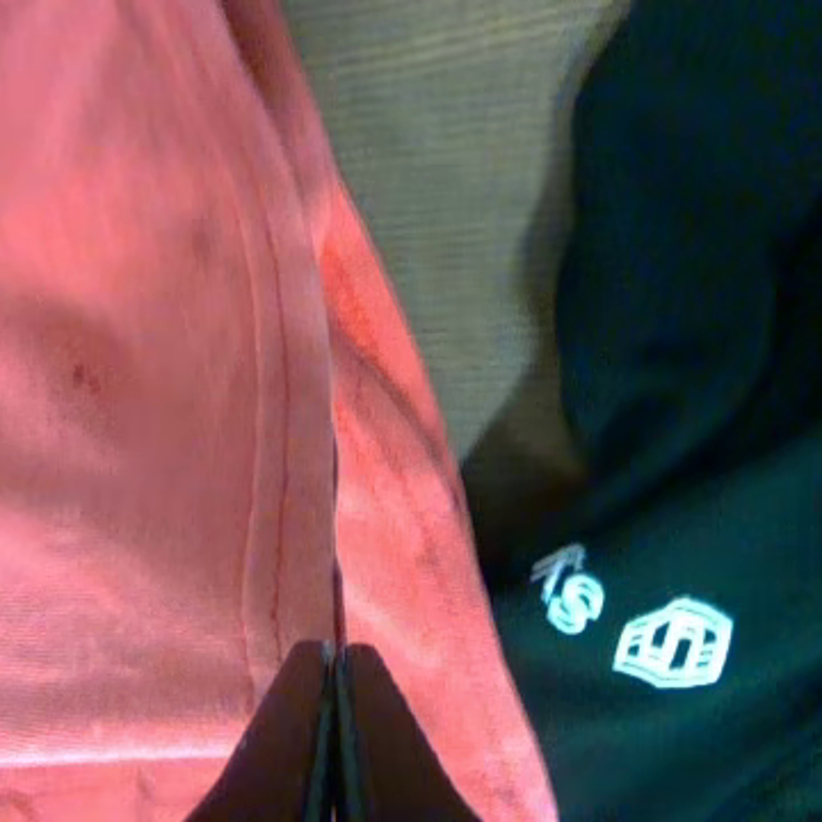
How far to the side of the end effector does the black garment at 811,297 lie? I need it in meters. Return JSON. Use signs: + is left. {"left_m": -0.093}
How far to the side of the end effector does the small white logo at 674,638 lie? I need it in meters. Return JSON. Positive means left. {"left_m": -0.071}
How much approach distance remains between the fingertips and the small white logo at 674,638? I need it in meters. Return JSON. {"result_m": 0.047}
